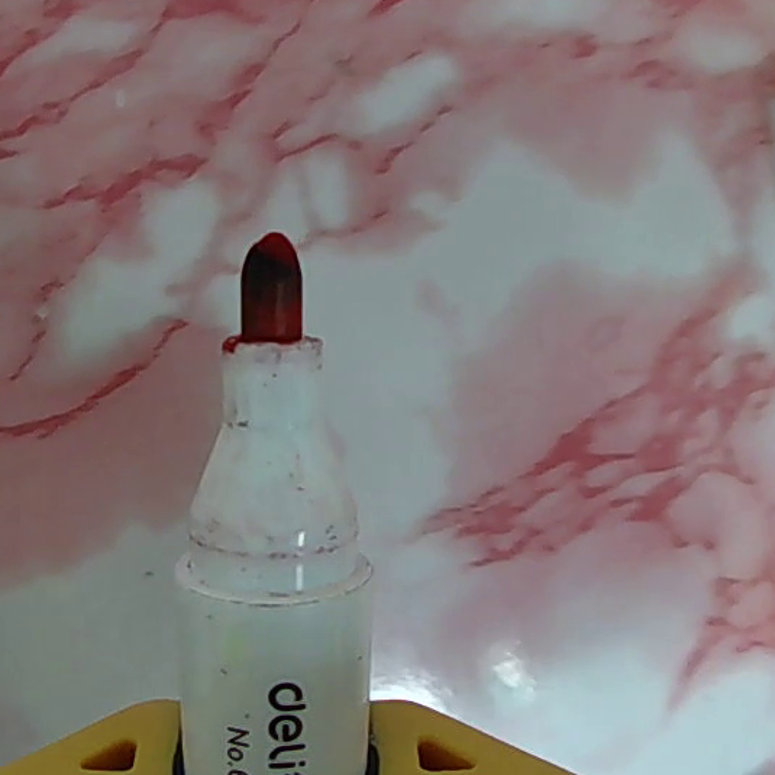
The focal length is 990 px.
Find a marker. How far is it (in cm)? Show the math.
Pixel: (273, 572)
Endpoints: (178, 615), (370, 615)
Size in pixels = 370 − 178 = 192 px
True size ≈ 1.4 cm
Depth = focal length × true size ÷ size in pixels = 990 × 1.4 ÷ 192 = 7.2 cm
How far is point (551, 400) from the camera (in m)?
0.140
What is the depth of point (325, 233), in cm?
13.6
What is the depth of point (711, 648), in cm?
14.3
